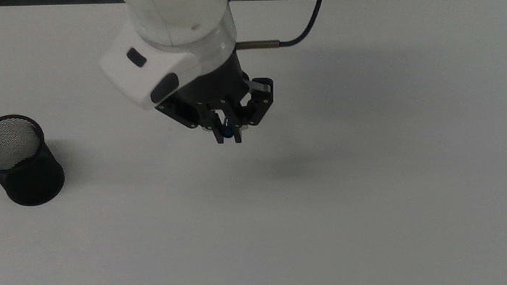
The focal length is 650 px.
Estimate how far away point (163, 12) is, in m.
0.525
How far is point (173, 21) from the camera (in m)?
0.541
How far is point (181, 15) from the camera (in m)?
0.537
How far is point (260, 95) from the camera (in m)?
0.703
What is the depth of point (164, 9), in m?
0.522
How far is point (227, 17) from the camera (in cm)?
58.3
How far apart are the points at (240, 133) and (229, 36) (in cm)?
18.9
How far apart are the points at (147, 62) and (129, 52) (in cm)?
2.2
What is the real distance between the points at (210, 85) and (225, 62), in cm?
2.8
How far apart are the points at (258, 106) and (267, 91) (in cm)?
2.1
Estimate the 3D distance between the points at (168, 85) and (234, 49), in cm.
9.0
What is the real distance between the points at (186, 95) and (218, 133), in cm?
12.4
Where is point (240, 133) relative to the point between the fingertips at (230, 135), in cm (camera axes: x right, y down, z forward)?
1.4, 0.0, -1.9
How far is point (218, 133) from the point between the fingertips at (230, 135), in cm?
2.4
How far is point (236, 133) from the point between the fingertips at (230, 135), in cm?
2.9
